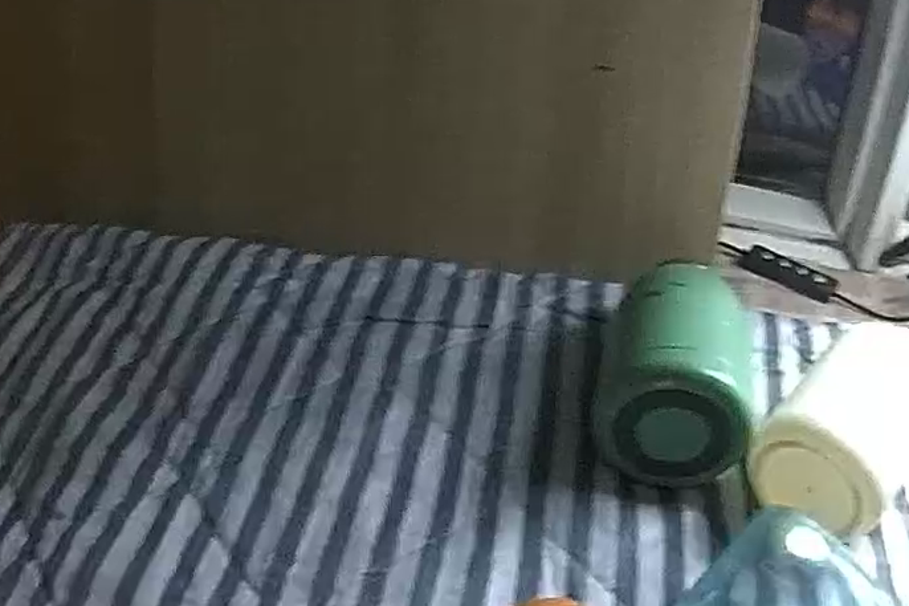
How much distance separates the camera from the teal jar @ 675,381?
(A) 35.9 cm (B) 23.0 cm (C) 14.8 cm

(A)

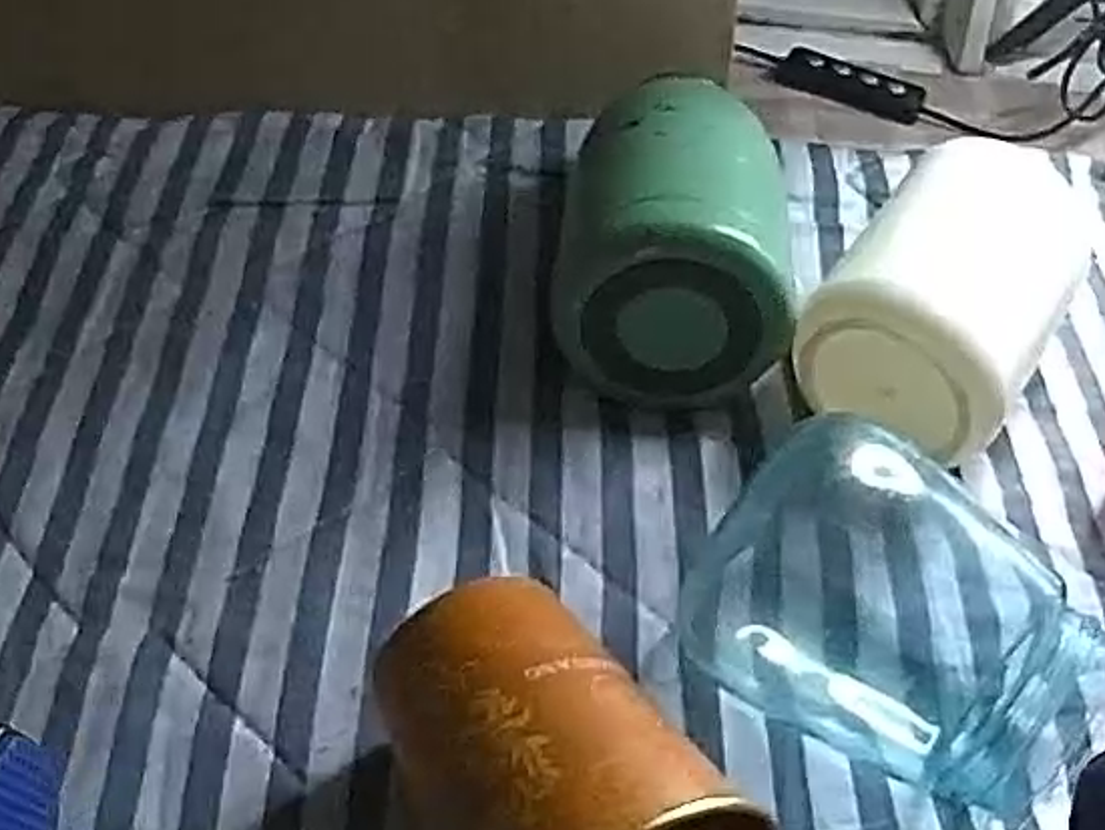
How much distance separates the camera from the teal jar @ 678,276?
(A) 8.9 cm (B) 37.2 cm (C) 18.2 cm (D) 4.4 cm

(B)

